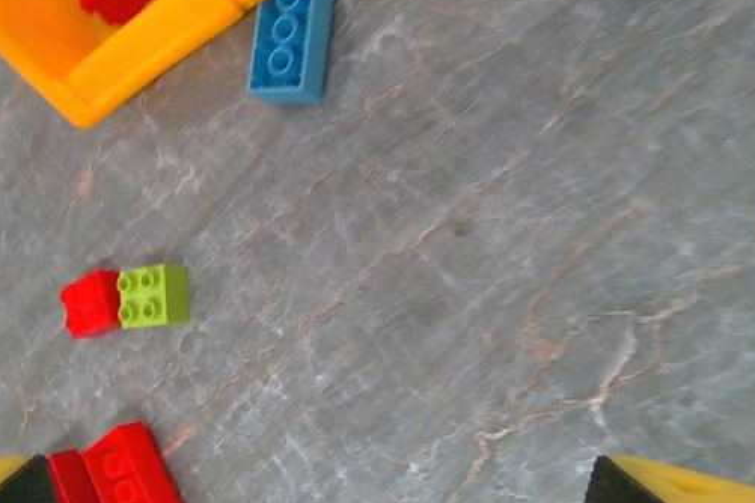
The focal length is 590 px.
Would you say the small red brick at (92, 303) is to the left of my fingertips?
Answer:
yes
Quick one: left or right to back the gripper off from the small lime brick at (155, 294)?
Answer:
right
